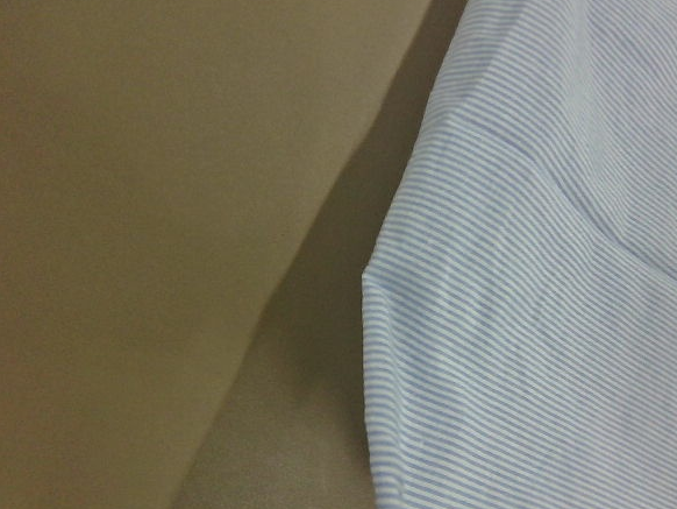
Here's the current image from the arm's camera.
point x=226, y=306 depth from viewpoint:
19.2 cm.
point x=322, y=121 range from camera:
20.4 cm.
point x=151, y=323 distance from viewpoint:
18.4 cm.
